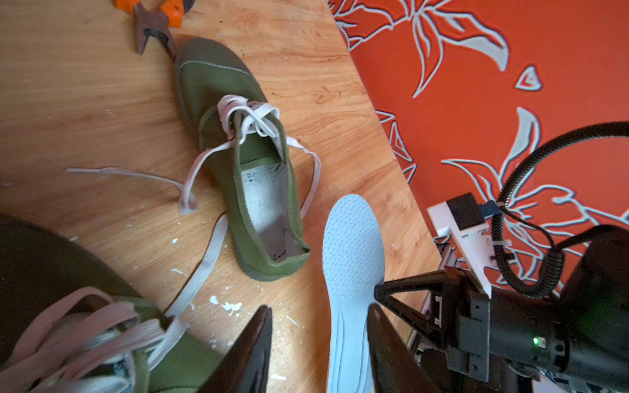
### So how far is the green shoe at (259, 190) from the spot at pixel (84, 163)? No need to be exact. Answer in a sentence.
Measured in 3D, the distance from the green shoe at (259, 190) to the spot at pixel (84, 163) is 15 centimeters.

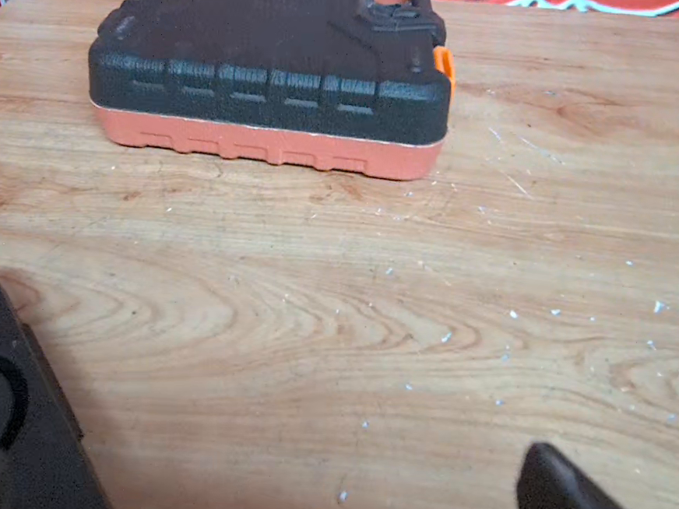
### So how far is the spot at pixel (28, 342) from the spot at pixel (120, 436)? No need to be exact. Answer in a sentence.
Measured in 3D, the distance from the spot at pixel (28, 342) to the spot at pixel (120, 436) is 4 centimeters.

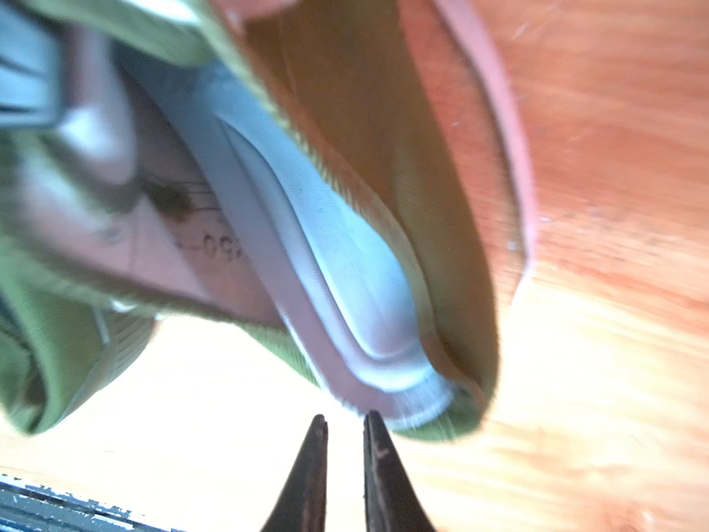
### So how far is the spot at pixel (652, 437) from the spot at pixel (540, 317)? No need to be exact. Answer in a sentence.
Measured in 3D, the distance from the spot at pixel (652, 437) to the spot at pixel (540, 317) is 10 centimeters.

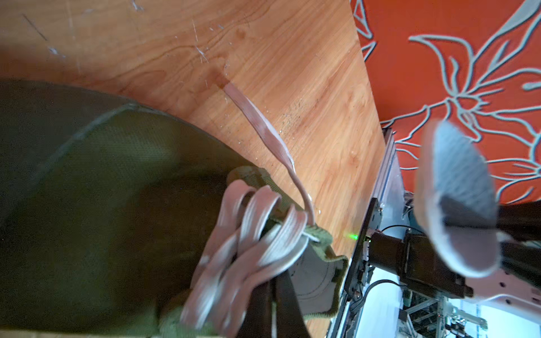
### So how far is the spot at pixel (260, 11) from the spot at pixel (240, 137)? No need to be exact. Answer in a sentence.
Measured in 3D, the distance from the spot at pixel (260, 11) to the spot at pixel (240, 137) is 12 centimeters.

